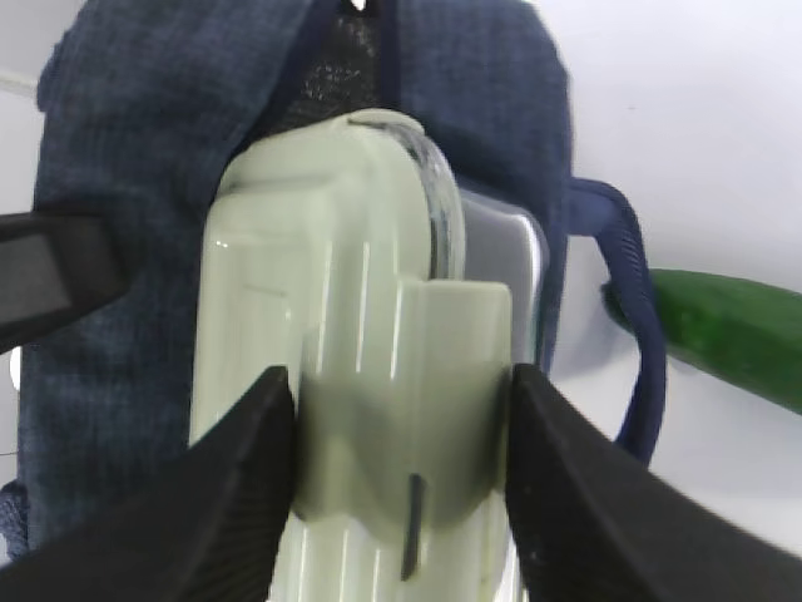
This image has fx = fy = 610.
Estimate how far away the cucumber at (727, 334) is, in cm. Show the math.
Physical size ≈ 4.1 cm
Edges: (718, 376), (740, 280)
Apparent size = √((740 - 718)² + (376 - 280)²) = 98 px
Distance from the camera = focal length × physical size / apparent size = 610 × 4.1 / 98 = 25.5 cm
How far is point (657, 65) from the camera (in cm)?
30.5
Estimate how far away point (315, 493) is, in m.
0.111
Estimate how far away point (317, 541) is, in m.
0.112
